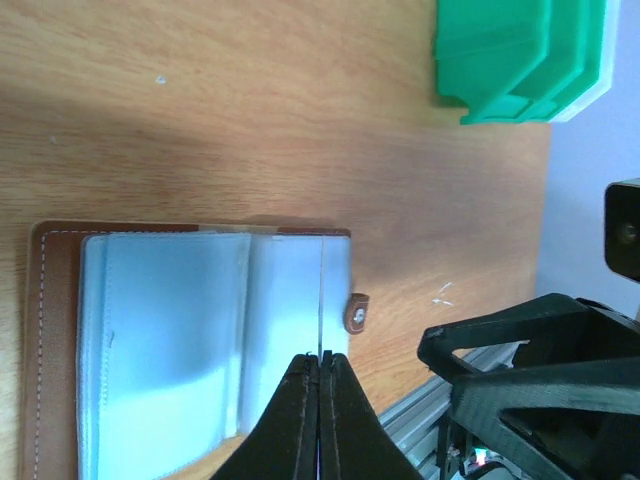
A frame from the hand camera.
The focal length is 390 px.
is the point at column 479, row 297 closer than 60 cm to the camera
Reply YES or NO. YES
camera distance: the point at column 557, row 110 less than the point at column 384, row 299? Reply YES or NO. NO
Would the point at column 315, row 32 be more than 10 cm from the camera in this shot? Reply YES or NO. YES
